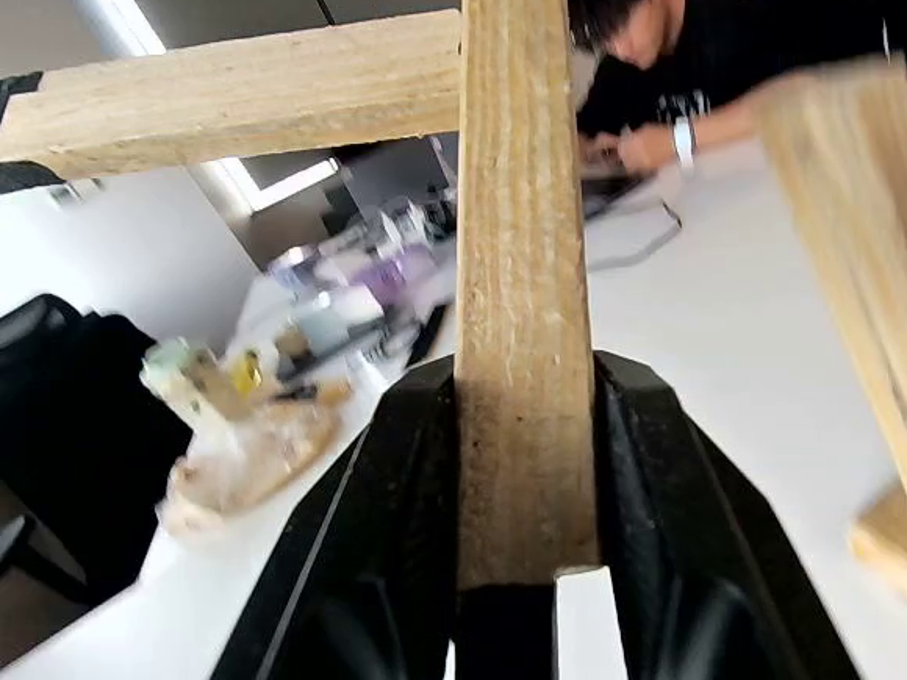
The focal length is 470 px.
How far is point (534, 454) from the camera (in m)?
0.08
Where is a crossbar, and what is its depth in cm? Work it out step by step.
Position in the image: (235, 86)
Edge pixels: (224, 42), (239, 155)
Size in the image = √((239 - 224)² + (155 - 42)²) = 114 px
True size ≈ 2.9 cm
Distance = focal length × true size / size in the image = 470 × 2.9 / 114 = 12.0 cm
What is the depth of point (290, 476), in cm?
53.4
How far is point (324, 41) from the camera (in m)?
0.12
